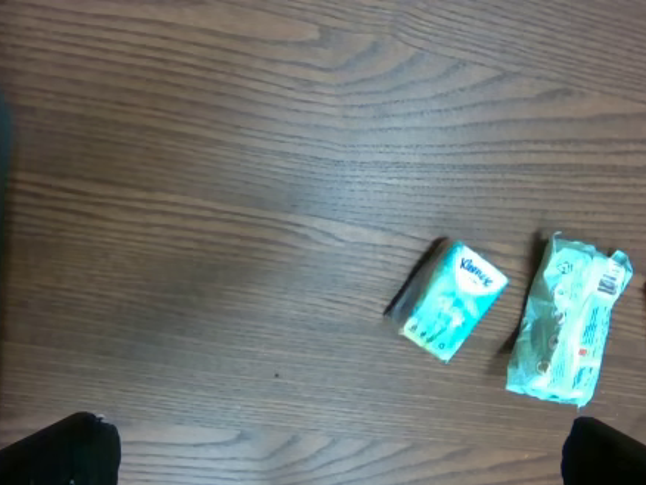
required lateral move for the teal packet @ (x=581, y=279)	right
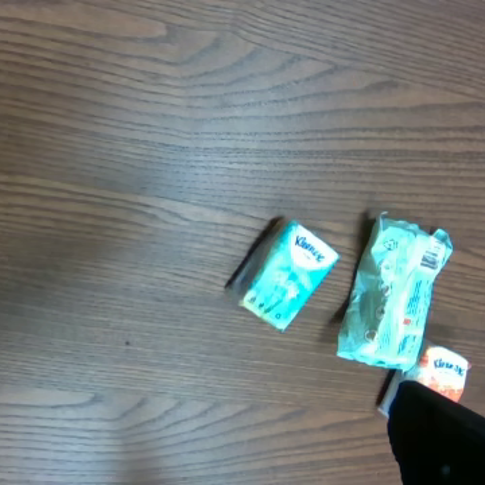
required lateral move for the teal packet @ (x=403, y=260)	right
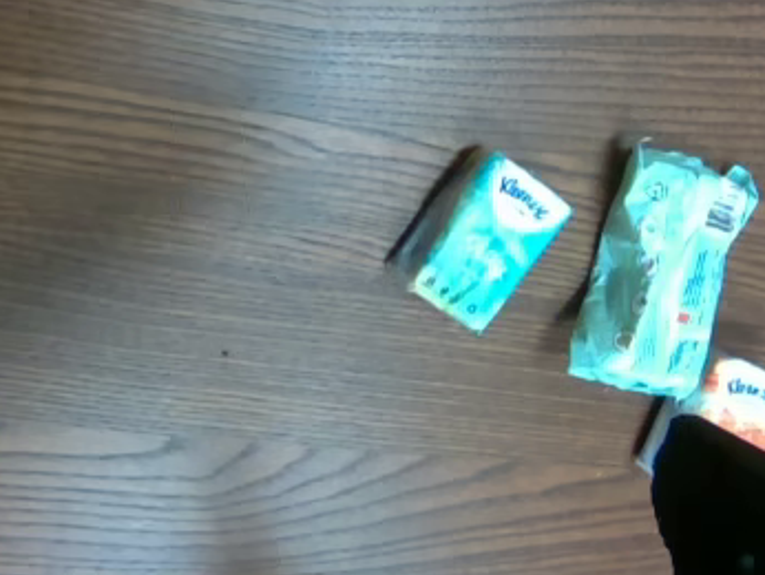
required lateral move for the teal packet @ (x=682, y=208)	right
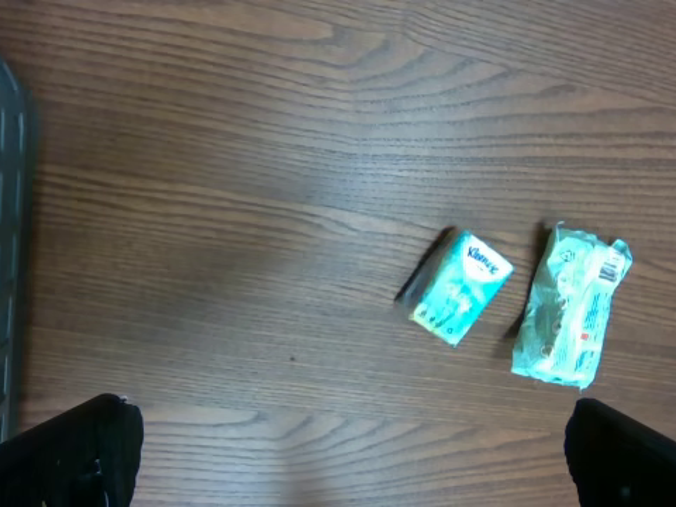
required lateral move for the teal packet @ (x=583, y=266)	right
